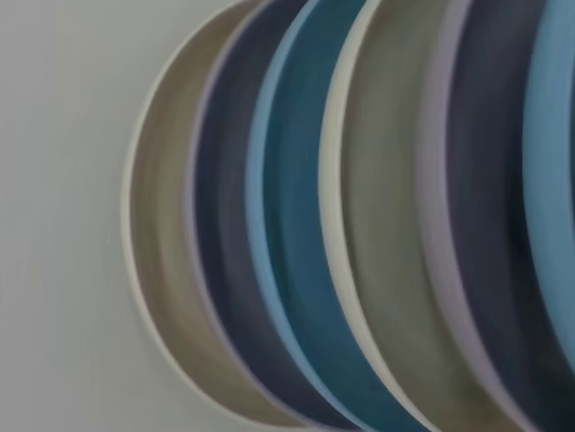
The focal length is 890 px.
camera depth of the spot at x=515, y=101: 0.22 meters
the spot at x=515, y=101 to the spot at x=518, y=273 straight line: 0.04 meters
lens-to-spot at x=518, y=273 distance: 0.21 meters
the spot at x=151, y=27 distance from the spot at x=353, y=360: 0.20 meters
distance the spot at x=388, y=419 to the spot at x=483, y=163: 0.09 meters
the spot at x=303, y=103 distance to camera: 0.25 meters
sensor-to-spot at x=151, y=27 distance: 0.39 meters
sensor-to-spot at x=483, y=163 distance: 0.21 meters
